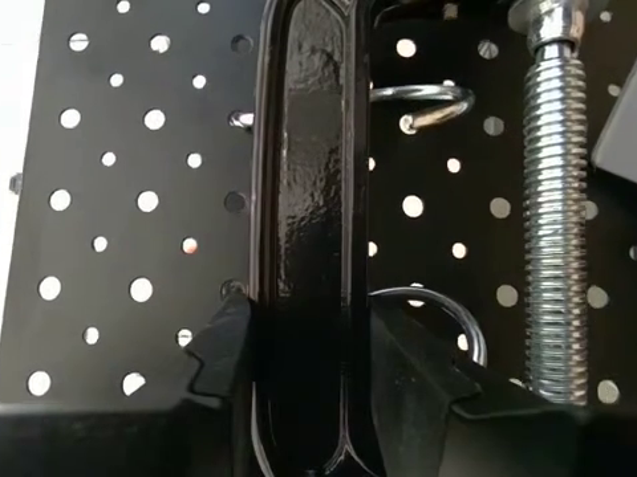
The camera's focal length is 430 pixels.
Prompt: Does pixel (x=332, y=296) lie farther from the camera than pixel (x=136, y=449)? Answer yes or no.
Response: Yes

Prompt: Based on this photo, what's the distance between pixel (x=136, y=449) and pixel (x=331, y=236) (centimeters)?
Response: 7 centimetres

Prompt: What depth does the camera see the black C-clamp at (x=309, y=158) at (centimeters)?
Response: 10 centimetres

